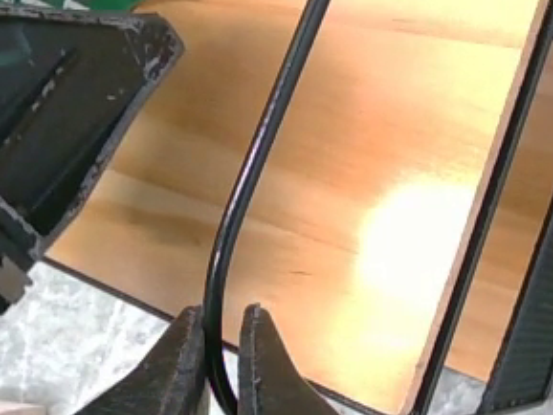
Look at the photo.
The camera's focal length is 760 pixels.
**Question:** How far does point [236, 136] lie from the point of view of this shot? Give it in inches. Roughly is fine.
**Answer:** 9 in.

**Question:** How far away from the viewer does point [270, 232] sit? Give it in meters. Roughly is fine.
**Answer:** 0.21 m.

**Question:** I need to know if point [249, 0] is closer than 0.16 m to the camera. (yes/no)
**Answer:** No.

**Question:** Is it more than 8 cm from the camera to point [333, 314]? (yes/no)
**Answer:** Yes.

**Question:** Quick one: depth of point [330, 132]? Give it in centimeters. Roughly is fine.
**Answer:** 21 cm.

